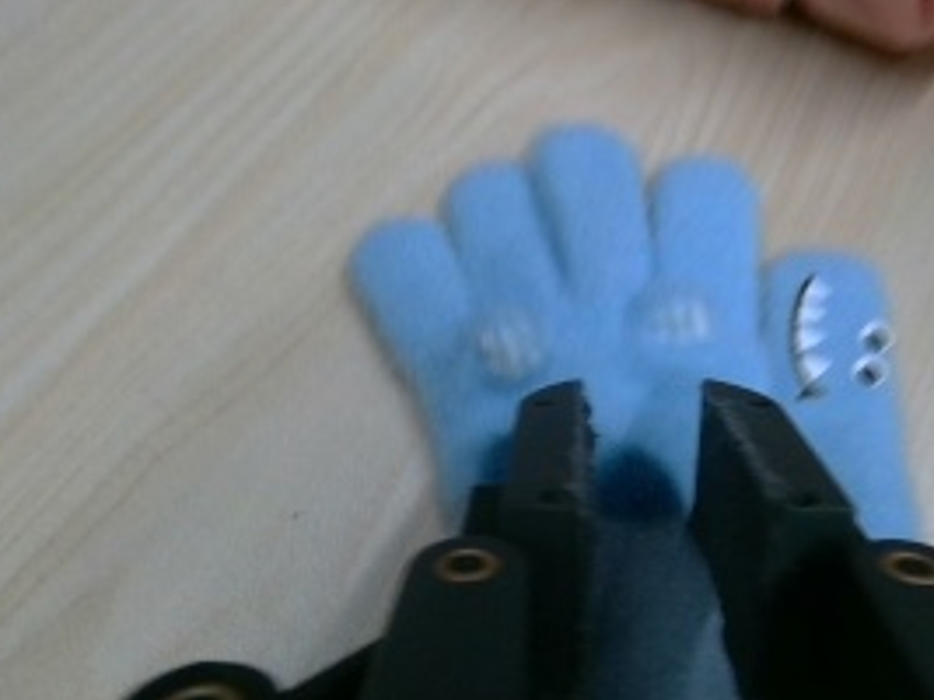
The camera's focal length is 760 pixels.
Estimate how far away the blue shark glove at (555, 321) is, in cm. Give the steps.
Real span ≈ 9.1 cm
Opposite edges: (365, 311), (889, 341)
Apparent span = sqrt((889 - 365)^2 + (341 - 311)^2) = 525 px
Distance = focal length * real span / apparent span = 760 * 9.1 / 525 = 13.2 cm
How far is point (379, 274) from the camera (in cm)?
13.1
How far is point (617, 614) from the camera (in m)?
0.095
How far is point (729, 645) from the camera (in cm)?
8.3
